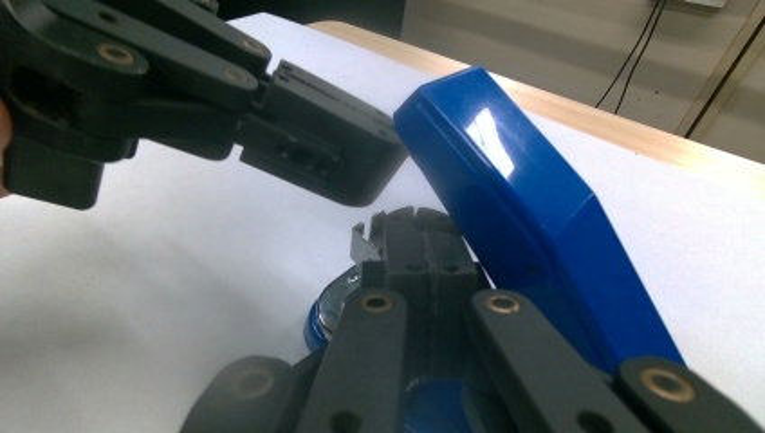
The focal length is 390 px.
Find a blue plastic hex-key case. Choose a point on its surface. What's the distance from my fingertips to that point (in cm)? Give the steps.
Where the fingertips would meet: pixel (412, 238), depth ≈ 11.2 cm
Blue plastic hex-key case: pixel (524, 208), depth ≈ 8.6 cm
Ahead = object depth - fingertip depth = 8.6 - 11.2 = -2.6 cm
Right of the fingertips ≈ 2.3 cm
Down from the fingertips ≈ -0.8 cm
Distance = sqrt(ahead^2 + right^2 + down^2) = sqrt((-2.6)^2 + 2.3^2 + (-0.8)^2) = 3.6 cm
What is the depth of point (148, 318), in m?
0.144
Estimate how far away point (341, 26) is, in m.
0.480
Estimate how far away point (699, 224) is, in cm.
20.1
